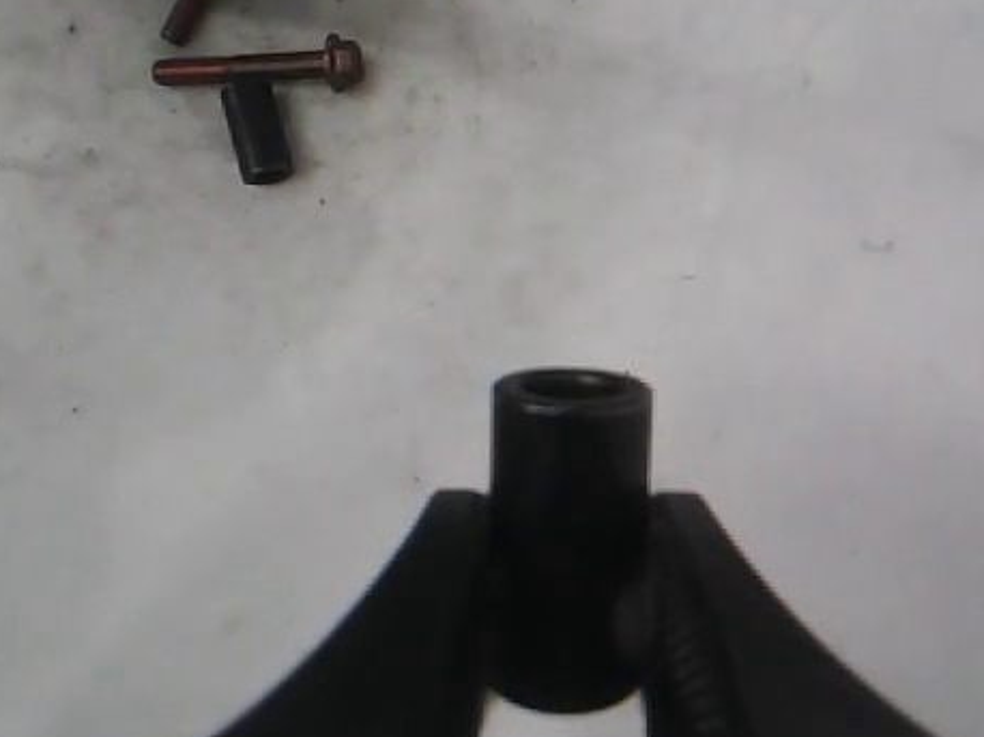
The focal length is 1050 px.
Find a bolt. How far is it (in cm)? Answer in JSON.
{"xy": [340, 65], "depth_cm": 36.7}
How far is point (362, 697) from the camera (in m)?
0.076
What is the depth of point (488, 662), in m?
0.114
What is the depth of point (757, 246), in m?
0.369
